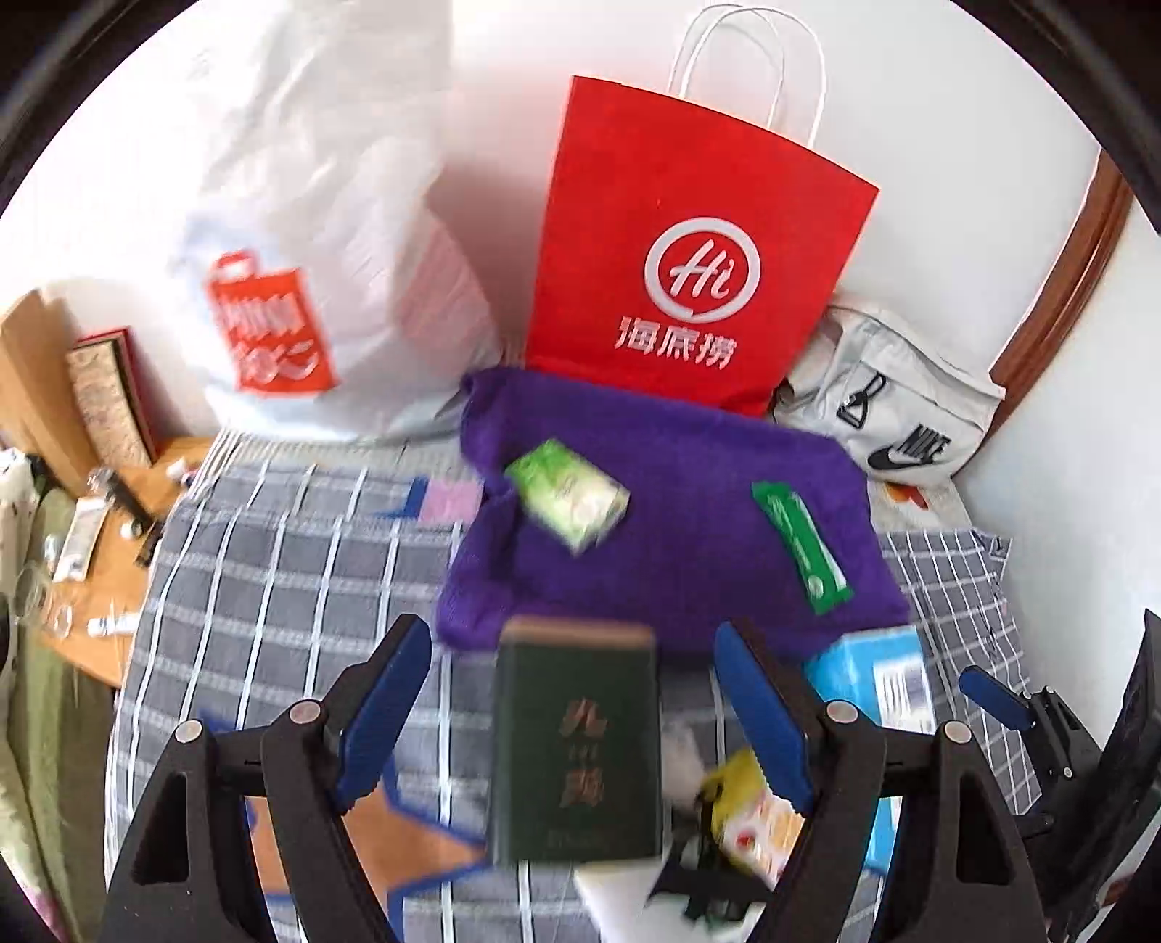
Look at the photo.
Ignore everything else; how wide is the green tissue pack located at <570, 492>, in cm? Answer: Approximately 7.9 centimetres.
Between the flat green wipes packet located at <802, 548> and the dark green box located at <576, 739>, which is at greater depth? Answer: The flat green wipes packet.
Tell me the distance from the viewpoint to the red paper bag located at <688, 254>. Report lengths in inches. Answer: Approximately 10.4 inches.
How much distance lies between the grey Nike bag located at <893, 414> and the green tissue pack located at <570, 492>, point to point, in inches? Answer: Approximately 13.3 inches.
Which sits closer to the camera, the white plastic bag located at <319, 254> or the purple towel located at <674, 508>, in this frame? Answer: The white plastic bag.
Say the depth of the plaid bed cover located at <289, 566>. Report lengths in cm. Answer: Approximately 25.2 centimetres.
